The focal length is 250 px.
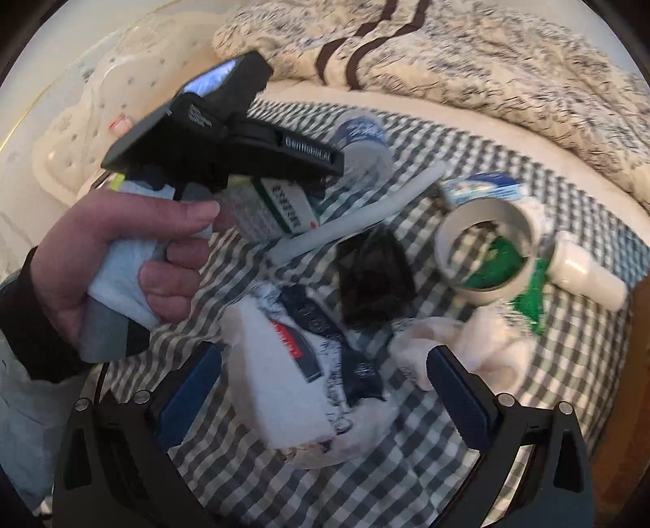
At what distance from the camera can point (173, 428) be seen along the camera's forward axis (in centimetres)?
6.0

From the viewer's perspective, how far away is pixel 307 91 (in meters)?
0.465

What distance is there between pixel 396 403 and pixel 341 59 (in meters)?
0.612

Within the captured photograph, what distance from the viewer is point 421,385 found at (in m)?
0.140

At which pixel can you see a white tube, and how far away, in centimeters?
(366,207), 24.0 centimeters

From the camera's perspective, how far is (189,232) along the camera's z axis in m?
0.112

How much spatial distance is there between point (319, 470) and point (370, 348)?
95 mm

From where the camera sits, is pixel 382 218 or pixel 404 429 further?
pixel 382 218

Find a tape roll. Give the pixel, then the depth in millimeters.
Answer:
(488, 248), 188 millimeters

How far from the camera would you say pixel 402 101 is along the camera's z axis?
1.169ft

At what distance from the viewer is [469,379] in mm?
78

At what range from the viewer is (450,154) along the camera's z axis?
0.838 ft

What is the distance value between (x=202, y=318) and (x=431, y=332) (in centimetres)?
19.7

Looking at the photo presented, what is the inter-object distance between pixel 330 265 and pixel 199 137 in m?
0.148

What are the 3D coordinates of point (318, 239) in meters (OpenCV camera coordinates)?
(-0.005, -0.031, 0.231)

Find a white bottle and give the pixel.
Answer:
[585, 272]

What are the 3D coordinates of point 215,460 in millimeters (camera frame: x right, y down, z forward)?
(-86, 147, 143)

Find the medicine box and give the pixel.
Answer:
(280, 207)

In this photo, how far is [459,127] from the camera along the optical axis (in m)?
0.286

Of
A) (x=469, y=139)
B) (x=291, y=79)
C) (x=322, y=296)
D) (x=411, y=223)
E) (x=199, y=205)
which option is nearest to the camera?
(x=199, y=205)

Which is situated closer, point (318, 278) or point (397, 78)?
point (318, 278)

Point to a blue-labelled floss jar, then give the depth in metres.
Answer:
(362, 138), 0.215 metres

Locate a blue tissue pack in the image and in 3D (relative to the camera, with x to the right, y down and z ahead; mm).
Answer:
(484, 187), at (137, -74, 175)
